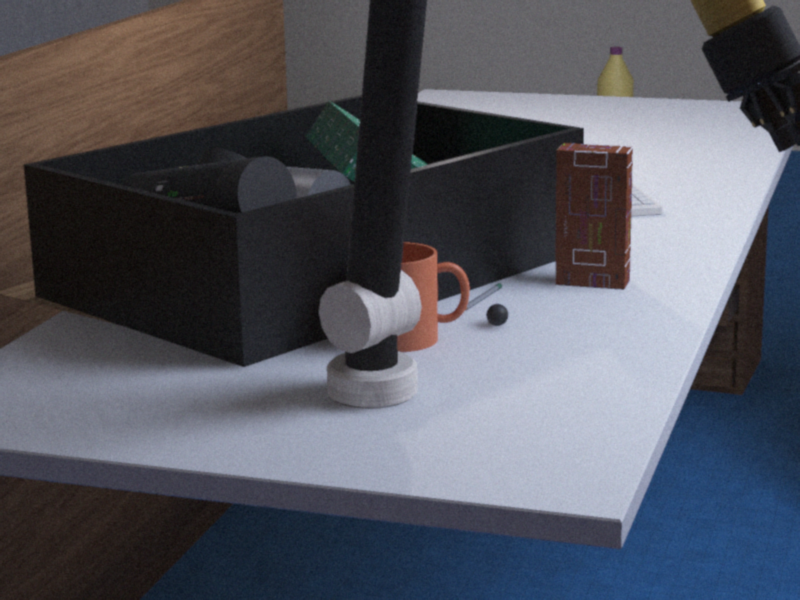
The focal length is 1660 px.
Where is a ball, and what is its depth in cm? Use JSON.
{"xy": [497, 314], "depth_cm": 192.6}
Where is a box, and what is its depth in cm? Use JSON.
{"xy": [593, 215], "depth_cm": 204.9}
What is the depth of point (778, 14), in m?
1.308
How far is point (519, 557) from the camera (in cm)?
314.7
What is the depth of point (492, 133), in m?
2.276
